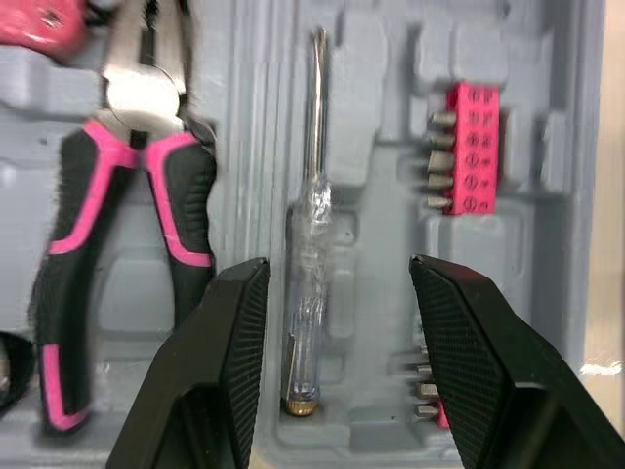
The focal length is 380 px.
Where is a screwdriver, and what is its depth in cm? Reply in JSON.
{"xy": [309, 283], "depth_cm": 13.6}
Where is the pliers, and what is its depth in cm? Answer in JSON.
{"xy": [144, 73], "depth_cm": 12.6}
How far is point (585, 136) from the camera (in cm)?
13.8
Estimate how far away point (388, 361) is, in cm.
14.1
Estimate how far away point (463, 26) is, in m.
0.135
